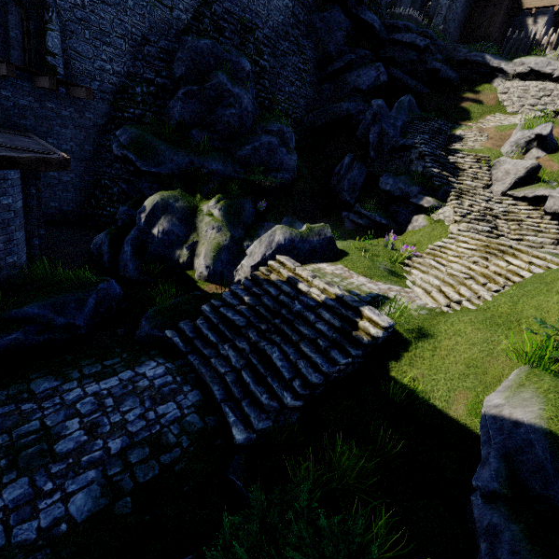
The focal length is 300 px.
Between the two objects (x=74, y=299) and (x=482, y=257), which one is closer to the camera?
(x=74, y=299)

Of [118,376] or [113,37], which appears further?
[113,37]

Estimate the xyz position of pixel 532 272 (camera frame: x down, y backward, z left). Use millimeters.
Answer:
(-172, -8370, -7094)

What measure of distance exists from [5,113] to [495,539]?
19588 millimetres

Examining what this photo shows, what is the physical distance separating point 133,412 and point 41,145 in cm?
1041

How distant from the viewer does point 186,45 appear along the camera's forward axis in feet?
49.0

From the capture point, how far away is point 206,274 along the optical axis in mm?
11528

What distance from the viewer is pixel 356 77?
884 inches

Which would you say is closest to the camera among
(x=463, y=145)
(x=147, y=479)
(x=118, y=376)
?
(x=147, y=479)

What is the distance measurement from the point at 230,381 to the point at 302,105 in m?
22.6

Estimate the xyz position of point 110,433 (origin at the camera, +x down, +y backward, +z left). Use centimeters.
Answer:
(263, -504, 288)

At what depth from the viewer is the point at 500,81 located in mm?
23259

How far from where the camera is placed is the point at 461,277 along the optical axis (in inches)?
356

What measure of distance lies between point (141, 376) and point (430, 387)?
604 cm

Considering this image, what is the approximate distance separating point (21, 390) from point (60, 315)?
1833 millimetres

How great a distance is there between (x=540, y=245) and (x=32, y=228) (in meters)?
17.2

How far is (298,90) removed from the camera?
22.1 metres

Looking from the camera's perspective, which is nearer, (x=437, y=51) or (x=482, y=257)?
(x=482, y=257)

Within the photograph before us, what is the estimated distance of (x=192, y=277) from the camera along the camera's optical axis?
11675 millimetres

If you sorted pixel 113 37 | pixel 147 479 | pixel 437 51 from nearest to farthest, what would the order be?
1. pixel 147 479
2. pixel 113 37
3. pixel 437 51

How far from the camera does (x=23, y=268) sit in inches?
327

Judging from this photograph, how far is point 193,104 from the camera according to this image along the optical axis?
15.0 metres

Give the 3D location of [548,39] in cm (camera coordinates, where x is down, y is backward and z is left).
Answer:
(-1855, -2357, -2083)
